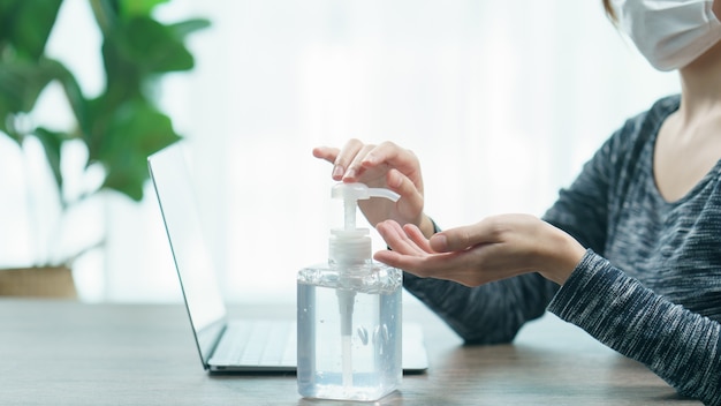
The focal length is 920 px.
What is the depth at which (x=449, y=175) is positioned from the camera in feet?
9.77

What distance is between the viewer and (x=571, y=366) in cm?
101

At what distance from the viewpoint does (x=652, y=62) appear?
45.6 inches

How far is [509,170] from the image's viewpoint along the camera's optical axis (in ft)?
9.80

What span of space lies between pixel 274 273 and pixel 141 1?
3.16 ft

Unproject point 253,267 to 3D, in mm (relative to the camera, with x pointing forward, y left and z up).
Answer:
(3025, 349, -210)

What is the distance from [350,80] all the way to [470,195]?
535 millimetres

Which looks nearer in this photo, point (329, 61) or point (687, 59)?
point (687, 59)

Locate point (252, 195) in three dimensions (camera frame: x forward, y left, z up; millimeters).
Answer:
(2994, 349, 24)

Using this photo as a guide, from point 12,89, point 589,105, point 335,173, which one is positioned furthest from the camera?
point 589,105

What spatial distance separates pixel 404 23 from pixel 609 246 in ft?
5.83

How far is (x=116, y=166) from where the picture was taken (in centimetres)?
259

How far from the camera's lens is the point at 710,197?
1020 mm

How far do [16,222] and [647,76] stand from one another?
6.89ft

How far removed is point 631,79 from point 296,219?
1.16 meters

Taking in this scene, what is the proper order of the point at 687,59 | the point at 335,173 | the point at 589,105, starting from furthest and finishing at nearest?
1. the point at 589,105
2. the point at 687,59
3. the point at 335,173

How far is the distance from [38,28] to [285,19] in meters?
0.78

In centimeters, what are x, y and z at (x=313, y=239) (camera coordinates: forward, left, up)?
(300, 15, -12)

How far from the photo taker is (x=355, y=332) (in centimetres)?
81

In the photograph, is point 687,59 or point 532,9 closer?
point 687,59

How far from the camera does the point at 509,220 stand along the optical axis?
81 centimetres

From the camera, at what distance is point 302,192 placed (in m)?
2.98

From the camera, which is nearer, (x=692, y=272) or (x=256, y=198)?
(x=692, y=272)
